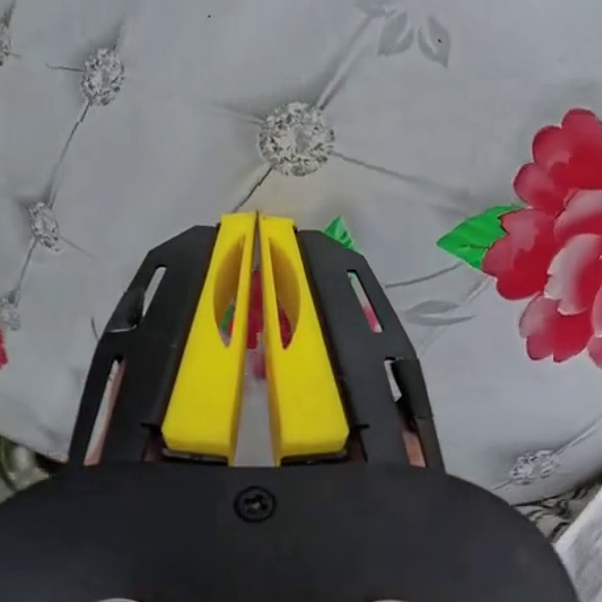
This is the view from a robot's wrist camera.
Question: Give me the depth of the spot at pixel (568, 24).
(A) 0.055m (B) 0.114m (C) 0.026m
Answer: B

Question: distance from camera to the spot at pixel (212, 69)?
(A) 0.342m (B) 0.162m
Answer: B

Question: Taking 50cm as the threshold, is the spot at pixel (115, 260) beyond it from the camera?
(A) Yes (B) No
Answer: B

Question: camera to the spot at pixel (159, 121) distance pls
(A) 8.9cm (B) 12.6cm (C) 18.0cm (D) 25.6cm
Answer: C

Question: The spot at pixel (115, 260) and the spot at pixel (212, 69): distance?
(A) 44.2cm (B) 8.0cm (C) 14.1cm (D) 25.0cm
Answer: C

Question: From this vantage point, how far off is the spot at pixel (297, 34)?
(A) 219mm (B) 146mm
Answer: B

